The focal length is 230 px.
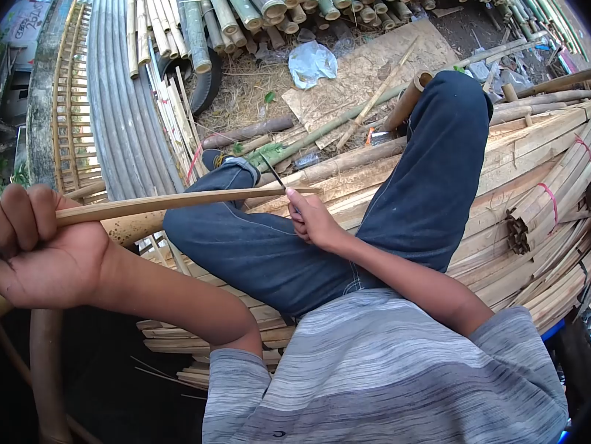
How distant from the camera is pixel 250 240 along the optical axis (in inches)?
16.65

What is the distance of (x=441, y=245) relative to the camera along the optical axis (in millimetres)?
341

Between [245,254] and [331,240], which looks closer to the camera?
[331,240]

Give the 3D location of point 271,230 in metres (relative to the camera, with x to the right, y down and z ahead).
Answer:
(-0.047, 0.017, 0.448)

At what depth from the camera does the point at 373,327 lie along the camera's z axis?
0.260 meters

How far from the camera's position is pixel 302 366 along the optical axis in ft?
0.873

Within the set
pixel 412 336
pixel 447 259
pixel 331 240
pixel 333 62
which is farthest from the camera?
pixel 333 62

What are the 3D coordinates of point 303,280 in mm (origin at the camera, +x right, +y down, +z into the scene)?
(16, 112, 426)

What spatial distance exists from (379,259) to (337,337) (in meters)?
0.132

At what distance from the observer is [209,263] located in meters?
0.401

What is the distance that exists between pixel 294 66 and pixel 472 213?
46.63 inches

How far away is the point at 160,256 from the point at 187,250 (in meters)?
0.414

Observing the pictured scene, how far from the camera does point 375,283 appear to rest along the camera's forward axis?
1.241ft

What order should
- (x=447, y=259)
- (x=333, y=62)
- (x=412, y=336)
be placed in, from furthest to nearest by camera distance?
(x=333, y=62), (x=447, y=259), (x=412, y=336)

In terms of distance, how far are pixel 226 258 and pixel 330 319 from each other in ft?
0.695

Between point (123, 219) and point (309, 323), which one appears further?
point (123, 219)

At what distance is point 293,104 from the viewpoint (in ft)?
3.917

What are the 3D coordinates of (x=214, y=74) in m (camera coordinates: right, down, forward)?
(-0.492, -0.897, 1.111)

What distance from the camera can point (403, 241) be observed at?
36.8cm

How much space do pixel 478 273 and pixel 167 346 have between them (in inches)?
54.08

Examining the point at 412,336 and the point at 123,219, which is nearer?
the point at 412,336

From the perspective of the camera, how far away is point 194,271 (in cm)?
68.6

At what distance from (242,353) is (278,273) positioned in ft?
0.607
